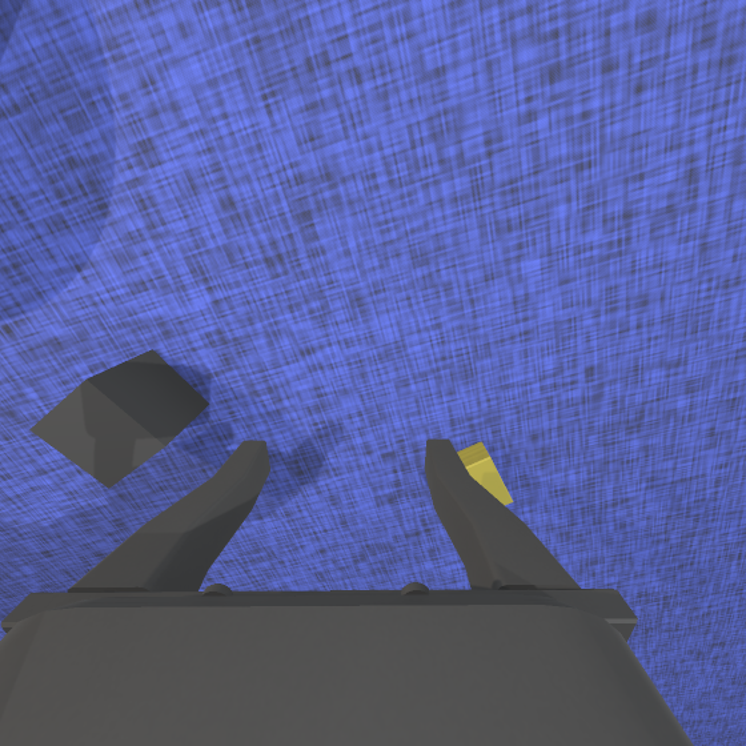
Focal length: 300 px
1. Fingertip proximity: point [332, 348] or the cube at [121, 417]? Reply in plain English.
The hand is nearer to either point [332, 348] or the cube at [121, 417], and that one is point [332, 348].
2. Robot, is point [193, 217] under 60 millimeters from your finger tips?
No.
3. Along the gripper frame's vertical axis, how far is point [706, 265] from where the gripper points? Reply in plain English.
To bring the jaws onto point [706, 265] vertically in the wrist view, the gripper should travel 64 millimeters up.
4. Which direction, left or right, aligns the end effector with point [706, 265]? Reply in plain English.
To reach point [706, 265], the hand has to go right.
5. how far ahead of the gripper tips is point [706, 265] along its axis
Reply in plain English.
Only counting the approach direction, point [706, 265] is forward of the fingertip plane by 74 millimeters.
